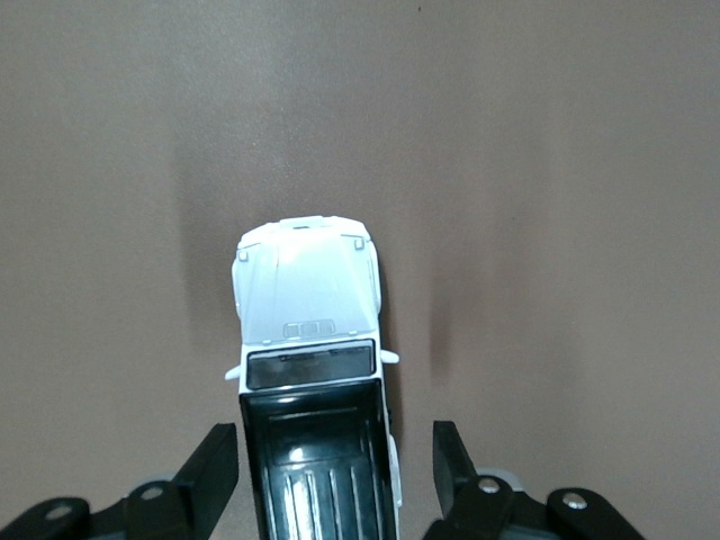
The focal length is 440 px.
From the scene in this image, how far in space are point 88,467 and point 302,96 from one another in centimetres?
17.3

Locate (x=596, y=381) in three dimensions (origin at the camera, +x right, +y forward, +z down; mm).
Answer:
(100, 185, 46)

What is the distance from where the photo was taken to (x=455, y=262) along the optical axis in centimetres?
17.6

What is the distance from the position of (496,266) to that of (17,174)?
18.9 centimetres

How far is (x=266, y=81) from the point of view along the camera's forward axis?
16.5cm

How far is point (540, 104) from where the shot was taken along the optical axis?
0.560 ft

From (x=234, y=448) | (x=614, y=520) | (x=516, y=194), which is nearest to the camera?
(x=614, y=520)

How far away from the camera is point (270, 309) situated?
137 millimetres

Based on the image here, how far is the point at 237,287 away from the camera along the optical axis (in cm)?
14.0

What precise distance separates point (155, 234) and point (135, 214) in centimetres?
1.1

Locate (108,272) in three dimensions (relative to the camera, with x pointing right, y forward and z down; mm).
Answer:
(-100, 169, -1)

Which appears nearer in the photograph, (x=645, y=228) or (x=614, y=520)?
(x=614, y=520)

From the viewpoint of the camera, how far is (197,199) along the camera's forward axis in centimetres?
16.8

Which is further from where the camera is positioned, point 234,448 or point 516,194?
point 516,194

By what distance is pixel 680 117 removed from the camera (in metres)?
0.174

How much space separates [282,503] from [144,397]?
83 mm

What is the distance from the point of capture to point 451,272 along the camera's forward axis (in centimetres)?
17.6

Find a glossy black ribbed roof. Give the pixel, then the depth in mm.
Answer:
(314, 450), 127 mm
